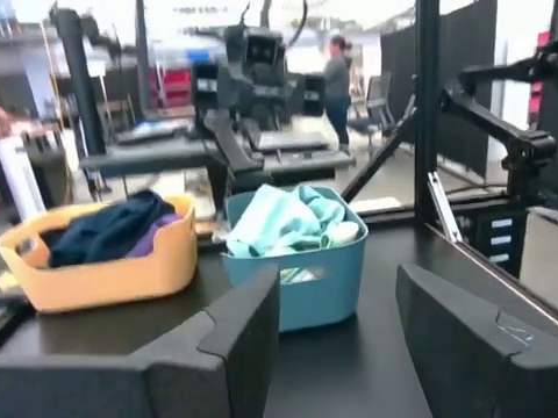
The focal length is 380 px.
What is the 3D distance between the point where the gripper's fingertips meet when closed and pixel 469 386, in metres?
0.048

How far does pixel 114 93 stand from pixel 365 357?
4840mm

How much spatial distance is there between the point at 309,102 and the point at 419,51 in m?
0.281

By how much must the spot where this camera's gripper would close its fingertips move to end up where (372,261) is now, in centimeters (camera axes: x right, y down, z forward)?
(14.1, 7.0, 52.0)

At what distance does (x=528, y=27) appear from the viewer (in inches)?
128.44

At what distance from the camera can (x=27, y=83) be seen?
4.755m

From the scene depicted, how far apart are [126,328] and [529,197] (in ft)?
2.704

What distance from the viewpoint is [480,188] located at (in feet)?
2.883

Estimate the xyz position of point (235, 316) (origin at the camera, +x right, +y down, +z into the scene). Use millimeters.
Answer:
(-8, 21, 73)

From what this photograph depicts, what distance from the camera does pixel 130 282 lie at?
0.571 metres

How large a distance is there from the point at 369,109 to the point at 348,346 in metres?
4.794

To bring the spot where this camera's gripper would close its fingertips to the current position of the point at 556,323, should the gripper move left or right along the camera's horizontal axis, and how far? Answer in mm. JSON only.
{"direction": "right", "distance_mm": 317}

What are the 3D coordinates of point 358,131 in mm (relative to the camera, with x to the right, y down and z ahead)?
(1110, -1072, 5174)

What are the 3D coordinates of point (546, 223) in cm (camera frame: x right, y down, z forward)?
(200.9, 10.9, 266.6)

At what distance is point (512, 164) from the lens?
0.779 metres

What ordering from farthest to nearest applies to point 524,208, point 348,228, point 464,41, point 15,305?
point 464,41, point 524,208, point 15,305, point 348,228

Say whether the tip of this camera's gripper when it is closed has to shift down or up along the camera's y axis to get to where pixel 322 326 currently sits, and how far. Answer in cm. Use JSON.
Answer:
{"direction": "down", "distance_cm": 13.2}

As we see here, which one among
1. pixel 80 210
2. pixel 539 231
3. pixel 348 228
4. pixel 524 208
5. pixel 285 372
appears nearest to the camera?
pixel 285 372

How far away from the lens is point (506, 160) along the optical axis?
0.789 metres

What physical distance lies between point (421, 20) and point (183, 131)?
917mm

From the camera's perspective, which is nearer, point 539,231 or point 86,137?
point 86,137

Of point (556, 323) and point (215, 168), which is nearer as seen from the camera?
point (556, 323)

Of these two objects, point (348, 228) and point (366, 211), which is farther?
point (366, 211)

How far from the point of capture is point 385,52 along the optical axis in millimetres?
4621

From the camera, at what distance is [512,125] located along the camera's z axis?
760mm

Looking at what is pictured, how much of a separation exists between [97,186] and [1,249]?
636 millimetres

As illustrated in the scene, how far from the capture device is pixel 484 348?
6.0cm
